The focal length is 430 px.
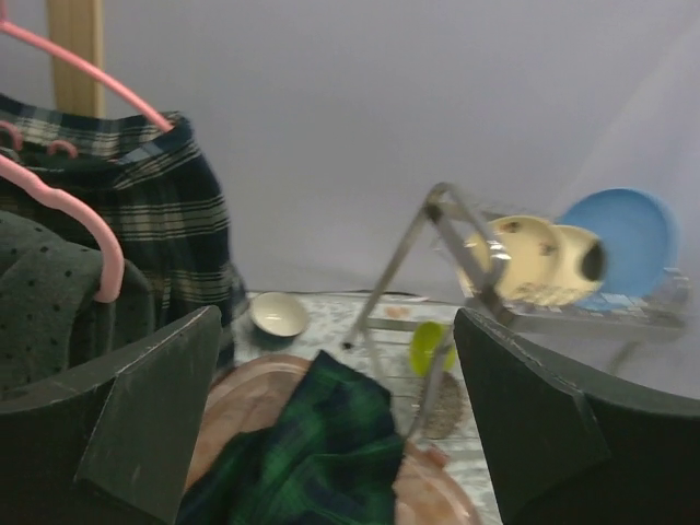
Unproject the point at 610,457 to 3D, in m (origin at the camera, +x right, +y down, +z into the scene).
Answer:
(0.041, 0.029, 0.065)

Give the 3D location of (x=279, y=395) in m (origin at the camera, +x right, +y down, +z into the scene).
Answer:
(-0.097, 0.201, 0.668)

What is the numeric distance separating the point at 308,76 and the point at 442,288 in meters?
0.657

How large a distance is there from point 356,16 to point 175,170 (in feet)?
1.360

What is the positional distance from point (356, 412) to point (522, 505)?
20.31 inches

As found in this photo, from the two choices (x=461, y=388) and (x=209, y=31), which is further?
(x=461, y=388)

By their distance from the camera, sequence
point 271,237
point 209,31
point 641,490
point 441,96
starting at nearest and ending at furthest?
point 641,490
point 209,31
point 441,96
point 271,237

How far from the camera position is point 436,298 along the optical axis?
115.1 centimetres

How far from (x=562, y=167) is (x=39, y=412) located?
1063 mm

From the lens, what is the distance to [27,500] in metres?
0.063

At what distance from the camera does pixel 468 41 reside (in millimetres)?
707

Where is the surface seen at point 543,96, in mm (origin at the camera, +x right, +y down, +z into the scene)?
(385, -324, 812)

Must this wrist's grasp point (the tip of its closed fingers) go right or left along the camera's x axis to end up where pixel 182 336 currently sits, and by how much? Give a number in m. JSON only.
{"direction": "left", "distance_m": 0.042}

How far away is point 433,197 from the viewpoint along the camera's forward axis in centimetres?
66.0

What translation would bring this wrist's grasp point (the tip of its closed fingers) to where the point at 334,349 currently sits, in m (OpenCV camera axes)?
(-0.013, 0.151, 0.725)

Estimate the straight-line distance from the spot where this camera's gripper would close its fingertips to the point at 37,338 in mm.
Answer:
216

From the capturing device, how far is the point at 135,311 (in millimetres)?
346

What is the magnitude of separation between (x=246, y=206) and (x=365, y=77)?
31.4 cm

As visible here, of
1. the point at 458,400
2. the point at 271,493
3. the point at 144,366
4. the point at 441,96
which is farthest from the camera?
the point at 441,96

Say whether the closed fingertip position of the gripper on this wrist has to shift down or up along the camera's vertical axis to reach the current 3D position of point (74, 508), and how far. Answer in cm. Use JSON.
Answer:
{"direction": "down", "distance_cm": 2.3}

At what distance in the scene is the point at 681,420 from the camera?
5.1 centimetres

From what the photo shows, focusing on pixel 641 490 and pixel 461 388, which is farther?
pixel 461 388

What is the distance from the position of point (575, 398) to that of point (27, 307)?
0.295 m

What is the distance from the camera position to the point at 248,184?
0.782 meters

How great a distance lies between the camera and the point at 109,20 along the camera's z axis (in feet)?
1.848

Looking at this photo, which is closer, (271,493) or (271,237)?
(271,493)

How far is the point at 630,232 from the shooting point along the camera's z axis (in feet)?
2.120
